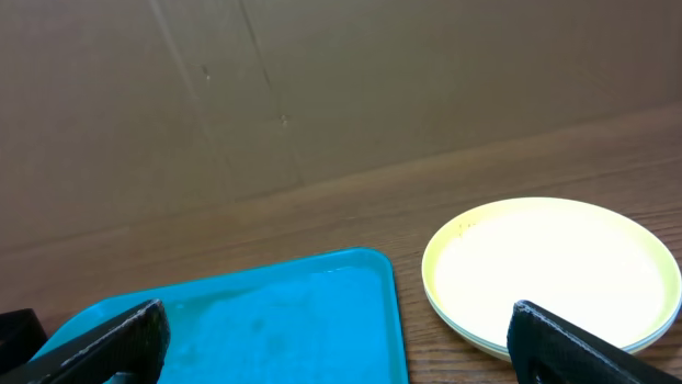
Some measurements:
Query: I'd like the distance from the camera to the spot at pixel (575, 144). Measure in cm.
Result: 50.0 cm
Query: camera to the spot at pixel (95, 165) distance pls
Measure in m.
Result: 0.678 m
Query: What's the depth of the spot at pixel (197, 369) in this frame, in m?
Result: 0.330 m
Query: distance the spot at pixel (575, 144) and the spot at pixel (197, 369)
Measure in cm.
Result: 54.6 cm
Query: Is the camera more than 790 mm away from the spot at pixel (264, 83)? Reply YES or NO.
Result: NO
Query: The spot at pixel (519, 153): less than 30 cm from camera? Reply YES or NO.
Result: NO
